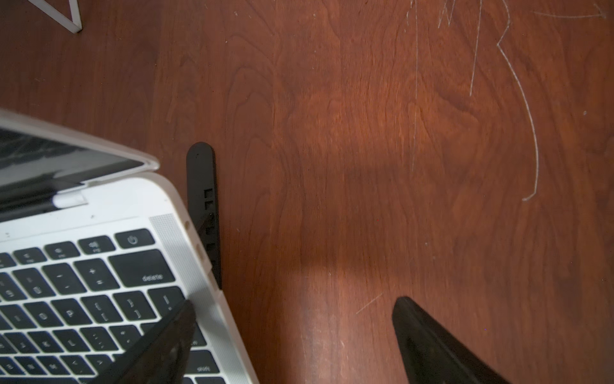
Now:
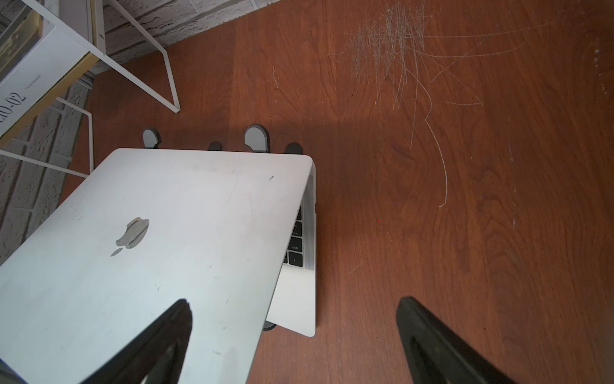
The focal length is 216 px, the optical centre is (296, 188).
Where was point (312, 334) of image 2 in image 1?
out of view
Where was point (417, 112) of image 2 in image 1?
[481, 32]
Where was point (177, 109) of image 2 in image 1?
[76, 28]
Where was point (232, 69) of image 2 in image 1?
out of view
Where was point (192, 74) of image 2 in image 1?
out of view
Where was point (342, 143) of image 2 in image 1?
[347, 84]
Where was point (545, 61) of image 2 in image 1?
out of view
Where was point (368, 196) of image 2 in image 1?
[392, 177]
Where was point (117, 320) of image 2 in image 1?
out of view
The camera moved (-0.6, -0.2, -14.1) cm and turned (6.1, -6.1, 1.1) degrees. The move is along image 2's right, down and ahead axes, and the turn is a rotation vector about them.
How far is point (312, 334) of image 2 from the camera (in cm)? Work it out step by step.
Match in image 1: out of view, so can't triangulate
Estimated depth ≈ 28.3 cm
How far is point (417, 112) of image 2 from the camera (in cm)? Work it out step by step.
Match in image 1: (481, 32)
Lens distortion: small, but non-square pixels can throw off triangulation
Estimated depth ≈ 31.3 cm
